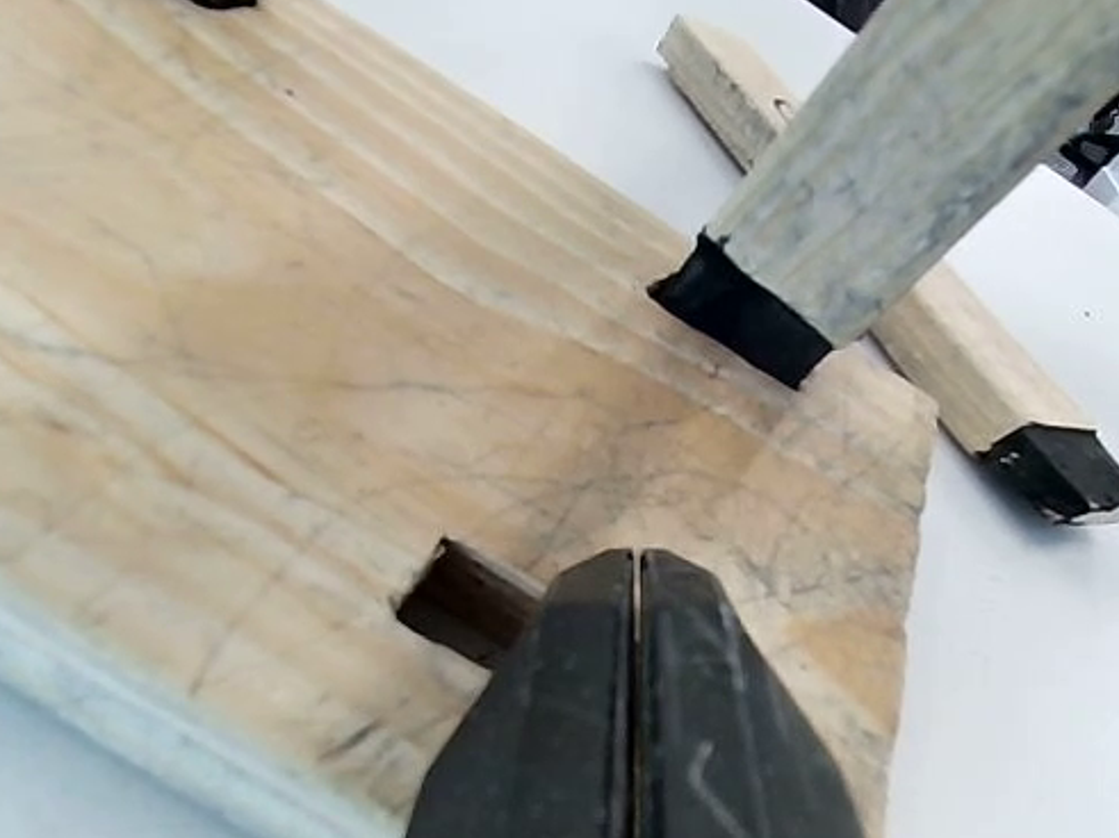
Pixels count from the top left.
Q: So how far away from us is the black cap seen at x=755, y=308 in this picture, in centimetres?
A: 14.5 cm
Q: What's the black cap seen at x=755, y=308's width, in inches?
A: 0.6 in
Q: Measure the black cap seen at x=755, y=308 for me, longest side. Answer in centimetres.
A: 3.6 cm
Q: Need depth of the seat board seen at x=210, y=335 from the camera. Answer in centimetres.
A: 9.7 cm
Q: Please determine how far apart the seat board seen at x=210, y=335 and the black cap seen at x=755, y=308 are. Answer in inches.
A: 4.0 in
